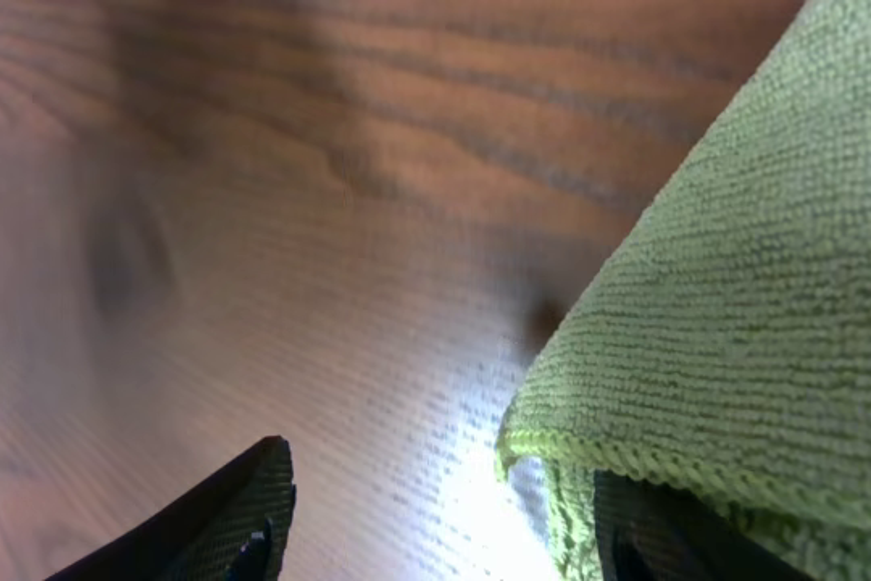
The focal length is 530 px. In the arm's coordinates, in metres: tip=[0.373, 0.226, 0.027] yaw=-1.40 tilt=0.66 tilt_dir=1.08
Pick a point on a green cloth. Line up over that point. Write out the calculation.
Green cloth: pixel (744, 378)
Where the gripper would land: (489, 448)
Offset right in the image ~ 0.047 m
Offset up in the image ~ 0.022 m
Image right, in the arm's axes = (cos(yaw), sin(yaw)) = (cos(-1.40), sin(-1.40)) = (0.170, -0.985)
Image up, in the arm's axes = (-sin(yaw), cos(yaw)) = (0.985, 0.170)
Move = offset right * image right + offset up * image up = 0.047 * (0.170, -0.985) + 0.022 * (0.985, 0.170) = (0.030, -0.043) m
Goal = tip + move = (0.373, 0.226) + (0.030, -0.043) = (0.403, 0.183) m
Length of the move = sqrt(0.030**2 + (-0.043)**2) = 0.052 m
Lined up before moving (within 0.02 m)? 0.052 >= 0.02, so no
